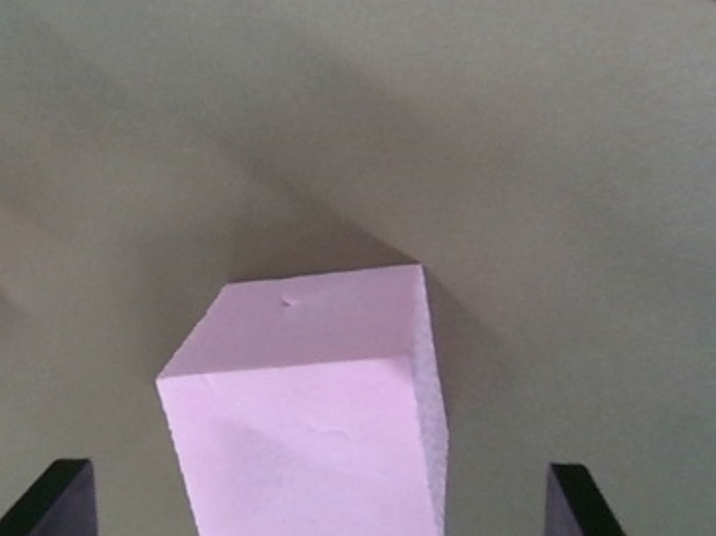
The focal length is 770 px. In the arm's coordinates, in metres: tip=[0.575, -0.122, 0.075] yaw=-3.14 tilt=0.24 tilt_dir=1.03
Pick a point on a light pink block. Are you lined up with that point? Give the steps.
Light pink block: at (303, 390)
Where the gripper would land: (335, 450)
Gap right in the image ≈ -0.007 m
Gap up in the image ≈ 0.015 m
Image right, in the arm's axes = (cos(yaw), sin(yaw)) = (cos(-3.14), sin(-3.14)) = (-1.000, -0.002)
Image up, in the arm's axes = (-sin(yaw), cos(yaw)) = (0.002, -1.000)
Move = gap right * image right + gap up * image up = -0.007 * (-1.000, -0.002) + 0.015 * (0.002, -1.000) = (0.007, -0.015) m
Target = tip + move = (0.575, -0.122) + (0.007, -0.015) = (0.582, -0.137) m
Length of the move = sqrt(0.007^2 + (-0.015)^2) = 0.017 m
Lined up (within 0.02 m)? 0.017 < 0.02, so yes
